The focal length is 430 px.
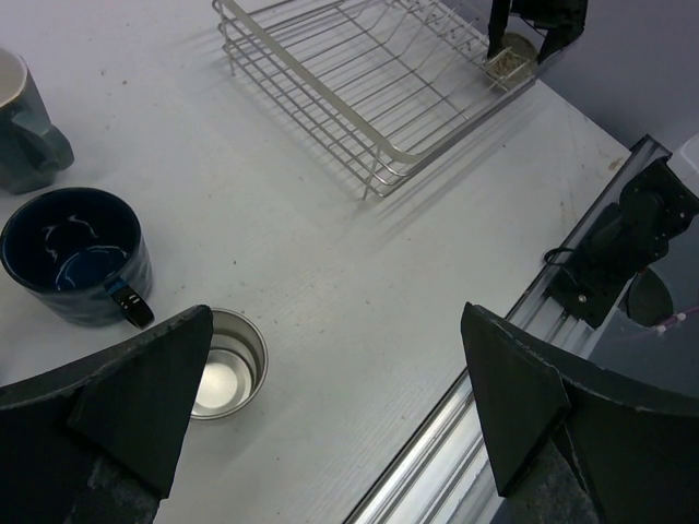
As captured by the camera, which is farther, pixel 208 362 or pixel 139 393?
pixel 208 362

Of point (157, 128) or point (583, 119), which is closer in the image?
point (157, 128)

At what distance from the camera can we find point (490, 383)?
4.92 inches

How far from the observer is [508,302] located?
0.477m

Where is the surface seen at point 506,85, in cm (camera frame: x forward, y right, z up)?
(61.3, 21.7, 26.1)

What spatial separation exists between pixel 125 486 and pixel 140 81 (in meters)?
0.512

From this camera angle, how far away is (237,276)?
41.2 cm

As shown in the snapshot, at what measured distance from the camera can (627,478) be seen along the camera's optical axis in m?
0.069

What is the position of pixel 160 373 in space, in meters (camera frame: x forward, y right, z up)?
(0.112, -0.052, -0.029)

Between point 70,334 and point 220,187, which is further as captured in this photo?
point 220,187

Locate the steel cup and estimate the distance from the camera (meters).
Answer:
(226,377), 0.368 meters

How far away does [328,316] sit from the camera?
417mm

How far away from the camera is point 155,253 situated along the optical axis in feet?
1.322

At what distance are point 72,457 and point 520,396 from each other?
0.098 meters

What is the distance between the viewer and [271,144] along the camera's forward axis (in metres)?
0.494

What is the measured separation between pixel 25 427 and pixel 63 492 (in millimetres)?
19

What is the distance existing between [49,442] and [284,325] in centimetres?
33.1

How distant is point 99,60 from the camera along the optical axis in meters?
0.489
